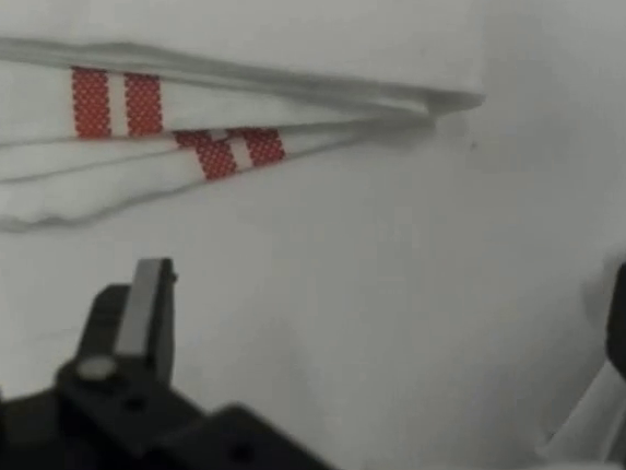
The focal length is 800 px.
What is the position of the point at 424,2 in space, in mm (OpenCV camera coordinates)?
(29, -61, 213)

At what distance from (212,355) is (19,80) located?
0.322 ft

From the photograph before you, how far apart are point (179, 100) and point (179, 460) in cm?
14.2

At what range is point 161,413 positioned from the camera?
4.14 inches

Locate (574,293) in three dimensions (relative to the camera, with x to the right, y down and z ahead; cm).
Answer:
(7.8, 1.7, 24.9)

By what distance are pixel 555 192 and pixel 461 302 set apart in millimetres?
42

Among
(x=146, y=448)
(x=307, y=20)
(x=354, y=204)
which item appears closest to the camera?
(x=146, y=448)

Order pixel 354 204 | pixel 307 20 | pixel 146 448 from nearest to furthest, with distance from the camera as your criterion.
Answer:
pixel 146 448 < pixel 307 20 < pixel 354 204

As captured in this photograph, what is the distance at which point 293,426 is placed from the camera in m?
0.251

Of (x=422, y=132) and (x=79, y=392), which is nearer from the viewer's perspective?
(x=79, y=392)

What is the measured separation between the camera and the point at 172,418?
0.341 ft

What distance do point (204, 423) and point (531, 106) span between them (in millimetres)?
168

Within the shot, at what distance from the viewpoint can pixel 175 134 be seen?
22.2 centimetres

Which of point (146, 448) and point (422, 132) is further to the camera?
point (422, 132)

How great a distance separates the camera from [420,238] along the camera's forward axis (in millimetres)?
241

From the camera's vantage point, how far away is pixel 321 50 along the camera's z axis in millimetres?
210

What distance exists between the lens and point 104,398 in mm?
108

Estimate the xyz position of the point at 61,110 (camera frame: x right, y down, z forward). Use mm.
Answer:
(-69, -34, 214)

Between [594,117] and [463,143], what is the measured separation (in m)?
0.038

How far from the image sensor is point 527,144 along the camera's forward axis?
0.237 meters

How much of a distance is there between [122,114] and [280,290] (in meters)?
0.070

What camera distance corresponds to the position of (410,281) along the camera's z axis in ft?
0.799

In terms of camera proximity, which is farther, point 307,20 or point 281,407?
point 281,407
